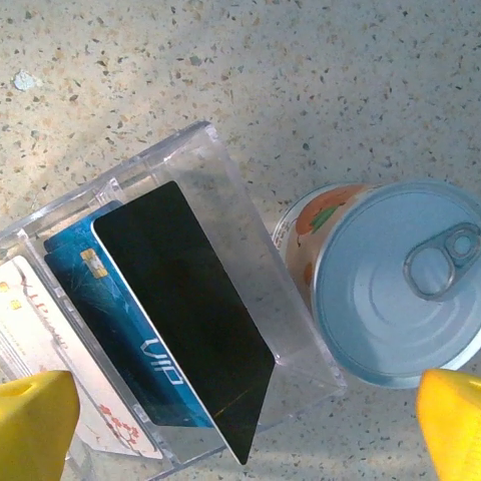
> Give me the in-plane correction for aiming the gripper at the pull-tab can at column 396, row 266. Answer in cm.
right by 5.3; up by 0.5
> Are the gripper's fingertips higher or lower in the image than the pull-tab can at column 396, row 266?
lower
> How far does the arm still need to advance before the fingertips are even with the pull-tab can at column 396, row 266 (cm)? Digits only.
5.2
